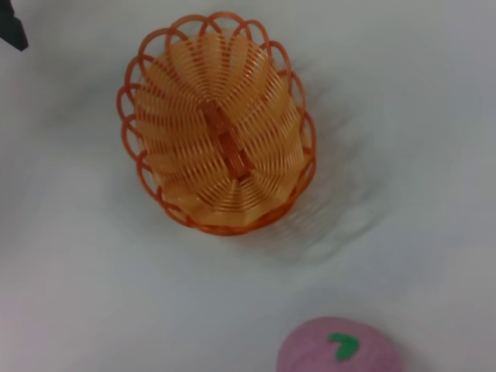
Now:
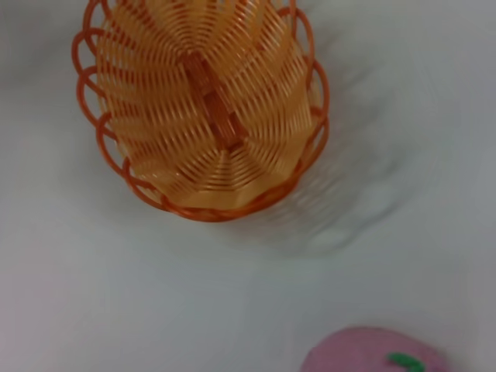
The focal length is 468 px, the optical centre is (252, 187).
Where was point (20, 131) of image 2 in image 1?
[70, 164]
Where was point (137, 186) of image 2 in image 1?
[168, 208]
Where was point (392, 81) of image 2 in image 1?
[370, 125]
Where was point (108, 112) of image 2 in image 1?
[145, 150]
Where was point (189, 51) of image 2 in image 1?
[207, 100]
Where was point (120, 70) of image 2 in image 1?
[153, 115]
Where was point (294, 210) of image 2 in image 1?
[291, 228]
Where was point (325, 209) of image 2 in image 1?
[316, 227]
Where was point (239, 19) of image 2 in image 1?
[247, 76]
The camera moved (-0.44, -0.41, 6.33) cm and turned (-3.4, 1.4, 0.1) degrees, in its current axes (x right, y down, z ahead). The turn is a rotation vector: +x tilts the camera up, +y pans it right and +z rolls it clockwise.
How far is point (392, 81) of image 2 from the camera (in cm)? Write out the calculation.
Same point in image 1: (370, 125)
Lens distortion: small
Corrected for the turn = (370, 125) rotated by (3.4, -1.4, -0.1) degrees = (359, 97)
Shift in x = 359 - 392 = -33 px
Pixels from centre = 359 - 252 = 107 px
Depth = (focal length * move right - pixels from centre * move ahead) / shift = (468 * (-0.44) - 107 * 6.33) / (-33) = (-205.92 - 677.31) / (-33) = -883.23 / (-33) = 26.8 cm
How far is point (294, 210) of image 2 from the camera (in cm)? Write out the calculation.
Same point in image 1: (291, 228)
Lens distortion: small
Corrected for the turn = (291, 228) rotated by (3.4, -1.4, -0.1) degrees = (279, 200)
Shift in x = 279 - 294 = -15 px
Pixels from centre = 279 - 252 = 27 px
Depth = (focal length * move right - pixels from centre * move ahead) / shift = (468 * (-0.44) - 27 * 6.33) / (-15) = (-205.92 - 170.91) / (-15) = -376.83 / (-15) = 25.1 cm
